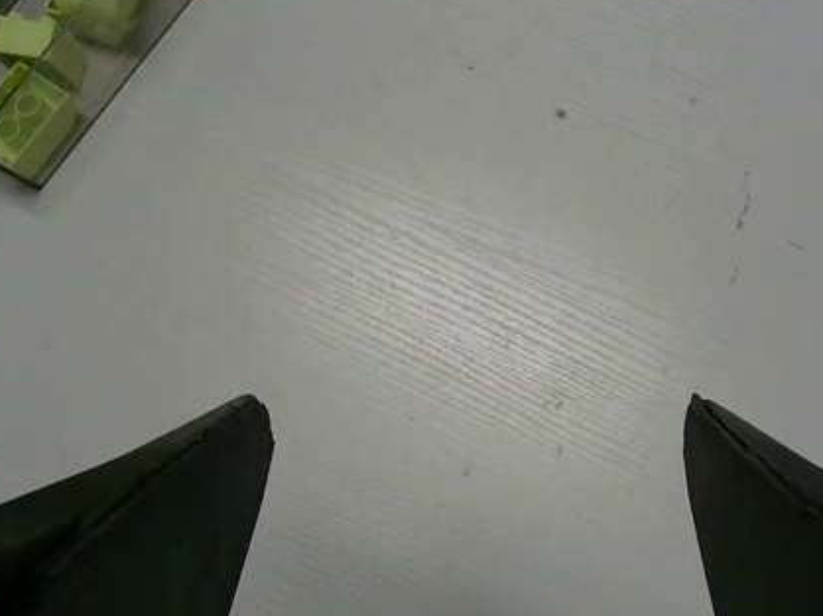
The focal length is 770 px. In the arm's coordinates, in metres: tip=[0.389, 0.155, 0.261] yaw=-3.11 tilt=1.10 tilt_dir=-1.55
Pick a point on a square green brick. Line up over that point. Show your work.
Square green brick: pixel (20, 38)
Spot straight below the gripper: (484, 464)
Error right in the image ≈ -0.236 m
Error up in the image ≈ 0.208 m
Image right, in the arm's axes = (cos(yaw), sin(yaw)) = (cos(-3.11), sin(-3.11)) = (-1.000, -0.032)
Image up, in the arm's axes = (-sin(yaw), cos(yaw)) = (0.032, -1.000)
Move = error right × image right + error up × image up = -0.236 × (-1.000, -0.032) + 0.208 × (0.032, -1.000) = (0.243, -0.200) m
New position = tip + move = (0.389, 0.155) + (0.243, -0.200) = (0.632, -0.045) m
Distance to move = √(0.243² + (-0.200)²) = 0.315 m
Lined up before moving (within 0.02 m)? 0.315 ≥ 0.02, so no
